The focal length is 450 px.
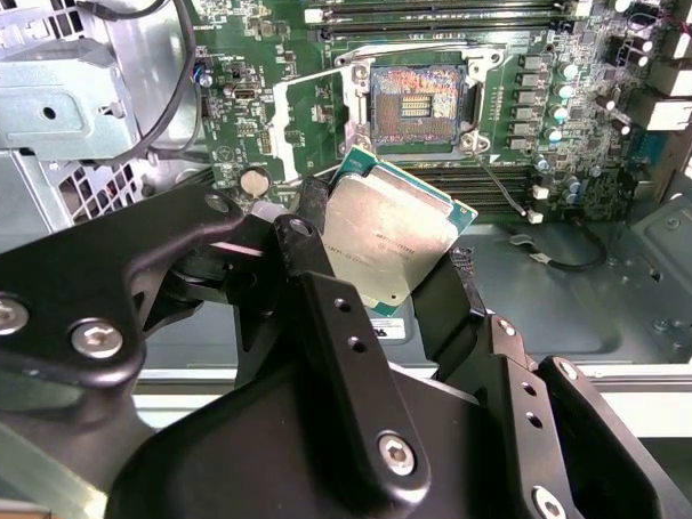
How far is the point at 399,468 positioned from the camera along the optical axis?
62 millimetres

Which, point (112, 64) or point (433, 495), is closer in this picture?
point (433, 495)

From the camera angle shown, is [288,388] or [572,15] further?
[572,15]

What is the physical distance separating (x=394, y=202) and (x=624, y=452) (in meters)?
0.085

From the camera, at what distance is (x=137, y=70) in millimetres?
298

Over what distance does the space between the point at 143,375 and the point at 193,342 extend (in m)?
0.030

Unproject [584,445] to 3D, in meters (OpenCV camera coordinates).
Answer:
(0.051, 0.040, 0.095)

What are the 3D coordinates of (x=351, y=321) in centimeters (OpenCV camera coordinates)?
(0.1, 1.2, 8.6)

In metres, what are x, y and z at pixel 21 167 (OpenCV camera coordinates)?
(-0.175, -0.050, 0.241)

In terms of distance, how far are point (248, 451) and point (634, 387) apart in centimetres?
22.8

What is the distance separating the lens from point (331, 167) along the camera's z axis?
32.1 cm

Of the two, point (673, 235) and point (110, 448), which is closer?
point (110, 448)

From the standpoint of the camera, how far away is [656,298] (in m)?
0.256

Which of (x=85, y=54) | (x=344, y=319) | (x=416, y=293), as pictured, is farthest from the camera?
(x=85, y=54)

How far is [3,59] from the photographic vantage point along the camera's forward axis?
0.212m

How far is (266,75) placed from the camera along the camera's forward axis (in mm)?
286

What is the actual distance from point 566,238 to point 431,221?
22.8cm

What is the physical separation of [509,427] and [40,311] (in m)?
0.078

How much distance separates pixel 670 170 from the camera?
283 mm

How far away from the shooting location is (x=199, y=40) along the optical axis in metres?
0.276

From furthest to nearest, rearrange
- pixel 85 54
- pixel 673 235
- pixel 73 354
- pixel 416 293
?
1. pixel 673 235
2. pixel 85 54
3. pixel 416 293
4. pixel 73 354

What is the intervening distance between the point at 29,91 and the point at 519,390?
249mm

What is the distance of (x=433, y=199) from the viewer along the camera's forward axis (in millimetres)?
140
